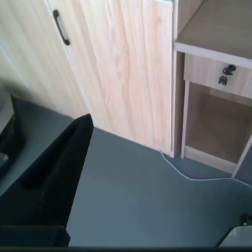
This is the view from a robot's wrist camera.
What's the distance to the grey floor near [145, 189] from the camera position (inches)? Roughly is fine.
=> It's 45 inches away.
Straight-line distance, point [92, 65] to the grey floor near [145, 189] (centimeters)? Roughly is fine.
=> Looks like 63 centimeters.
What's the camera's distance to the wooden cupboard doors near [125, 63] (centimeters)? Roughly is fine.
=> Looks like 86 centimeters.
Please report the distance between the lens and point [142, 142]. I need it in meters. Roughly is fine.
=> That's 1.21 meters.
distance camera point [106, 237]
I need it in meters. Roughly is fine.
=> That's 1.04 meters.
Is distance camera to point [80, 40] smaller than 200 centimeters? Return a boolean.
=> True
